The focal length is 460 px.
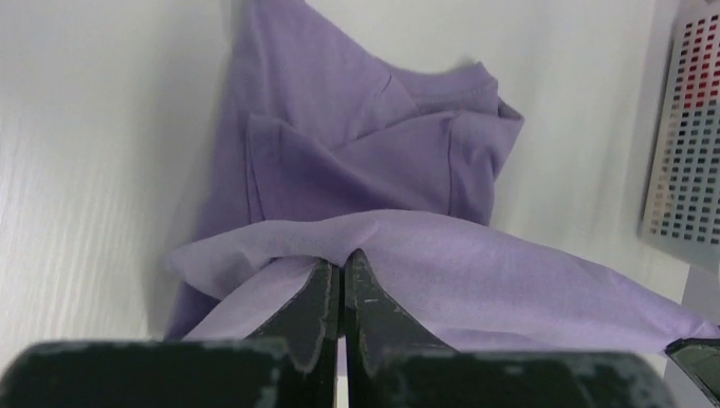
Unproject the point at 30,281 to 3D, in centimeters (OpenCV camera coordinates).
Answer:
(-17.0, 4.0, 23.0)

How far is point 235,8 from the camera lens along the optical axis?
0.269 m

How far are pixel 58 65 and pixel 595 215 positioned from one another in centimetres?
50.5

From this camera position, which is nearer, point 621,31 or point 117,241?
point 117,241

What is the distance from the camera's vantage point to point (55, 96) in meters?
0.226

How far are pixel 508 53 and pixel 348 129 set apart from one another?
0.177 m

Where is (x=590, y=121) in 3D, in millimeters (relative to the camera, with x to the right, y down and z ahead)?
(240, -86, 479)

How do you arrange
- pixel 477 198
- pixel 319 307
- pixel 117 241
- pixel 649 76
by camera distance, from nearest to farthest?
pixel 319 307
pixel 117 241
pixel 477 198
pixel 649 76

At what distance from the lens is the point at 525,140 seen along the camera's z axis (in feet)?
1.401

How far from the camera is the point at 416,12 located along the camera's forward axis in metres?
0.341

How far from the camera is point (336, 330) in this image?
83 millimetres

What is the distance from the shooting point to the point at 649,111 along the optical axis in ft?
1.776

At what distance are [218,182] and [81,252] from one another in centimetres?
8.2

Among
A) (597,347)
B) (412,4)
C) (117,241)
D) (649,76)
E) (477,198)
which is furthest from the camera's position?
(649,76)

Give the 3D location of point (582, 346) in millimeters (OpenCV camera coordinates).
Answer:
(102, 65, 211)

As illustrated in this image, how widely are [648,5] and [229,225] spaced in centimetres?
51.9

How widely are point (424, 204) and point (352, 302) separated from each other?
27.0 centimetres

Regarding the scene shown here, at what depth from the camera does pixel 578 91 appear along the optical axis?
0.462m

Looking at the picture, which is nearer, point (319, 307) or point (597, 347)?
point (319, 307)

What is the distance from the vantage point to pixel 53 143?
0.229 metres

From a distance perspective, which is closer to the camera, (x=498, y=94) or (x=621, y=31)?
(x=498, y=94)

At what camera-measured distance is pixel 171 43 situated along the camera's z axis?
9.94 inches

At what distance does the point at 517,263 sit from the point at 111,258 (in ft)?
0.693
